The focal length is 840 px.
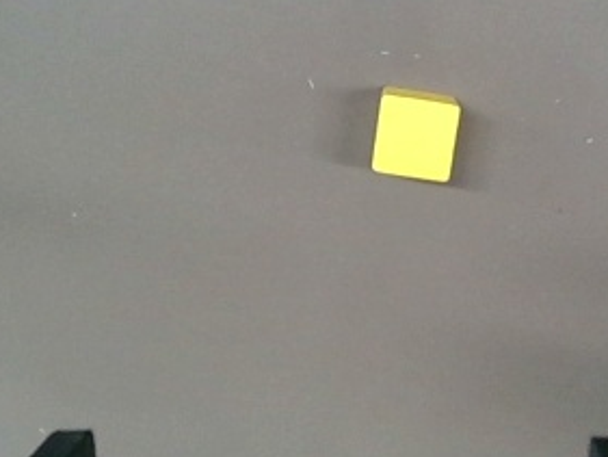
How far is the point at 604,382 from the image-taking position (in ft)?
1.944

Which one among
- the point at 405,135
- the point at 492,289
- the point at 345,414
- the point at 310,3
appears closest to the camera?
the point at 405,135

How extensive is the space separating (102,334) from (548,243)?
1.072ft

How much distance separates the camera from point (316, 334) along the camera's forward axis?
0.613 m

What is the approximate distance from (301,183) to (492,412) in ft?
0.712

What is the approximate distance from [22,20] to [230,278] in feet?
0.740

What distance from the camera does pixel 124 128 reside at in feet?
1.941

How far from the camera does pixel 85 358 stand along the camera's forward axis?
25.35 inches

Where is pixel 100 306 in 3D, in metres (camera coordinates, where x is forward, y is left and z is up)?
(0.631, 0.144, -0.054)

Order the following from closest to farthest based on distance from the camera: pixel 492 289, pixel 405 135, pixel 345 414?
pixel 405 135, pixel 492 289, pixel 345 414

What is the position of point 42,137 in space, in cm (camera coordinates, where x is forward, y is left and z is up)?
(60.1, 17.9, 6.4)

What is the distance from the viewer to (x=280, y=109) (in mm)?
572

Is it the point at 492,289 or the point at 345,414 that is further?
the point at 345,414

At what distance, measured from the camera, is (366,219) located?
1.919 feet

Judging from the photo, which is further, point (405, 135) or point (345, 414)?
point (345, 414)

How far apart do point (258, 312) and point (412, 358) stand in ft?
0.377

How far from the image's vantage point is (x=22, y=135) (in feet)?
1.979

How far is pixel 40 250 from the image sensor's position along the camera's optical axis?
625 millimetres

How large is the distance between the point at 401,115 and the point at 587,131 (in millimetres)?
136

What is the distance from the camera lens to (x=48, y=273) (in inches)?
24.77

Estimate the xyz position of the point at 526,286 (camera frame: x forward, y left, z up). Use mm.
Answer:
(582, -157, -41)

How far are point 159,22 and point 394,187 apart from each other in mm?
194
